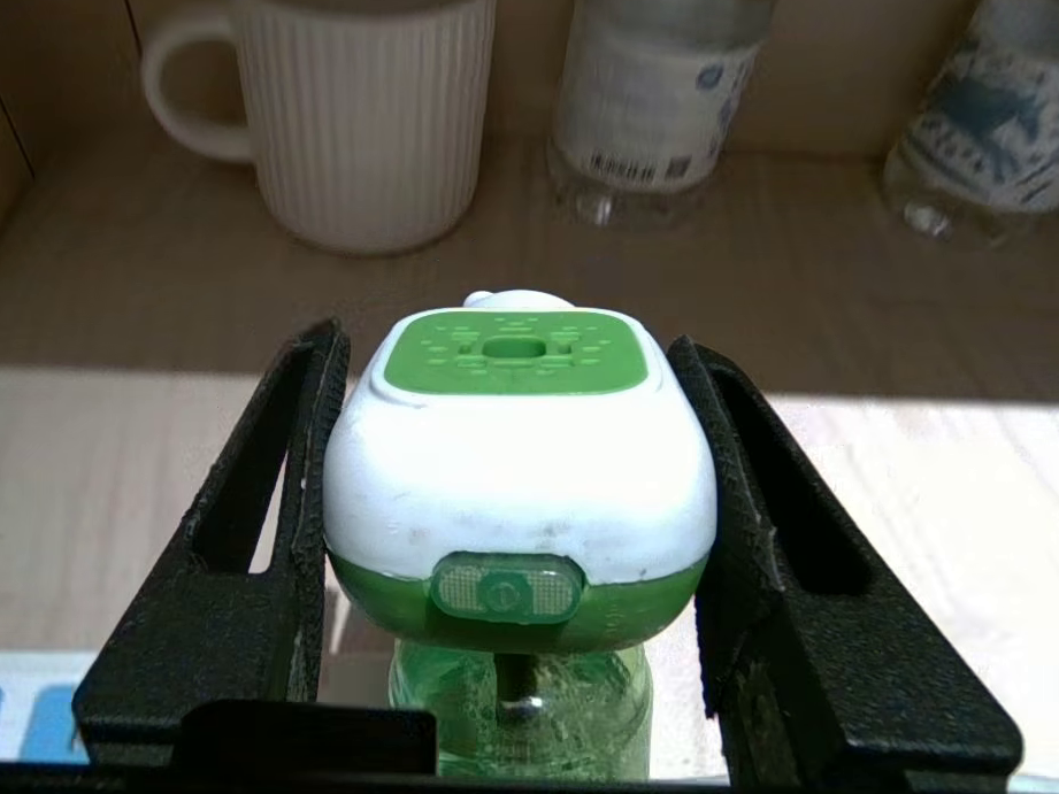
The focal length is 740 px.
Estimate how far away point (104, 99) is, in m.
0.337
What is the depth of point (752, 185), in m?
0.346
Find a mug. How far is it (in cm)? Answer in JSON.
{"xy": [360, 39], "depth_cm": 23.4}
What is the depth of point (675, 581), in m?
0.079
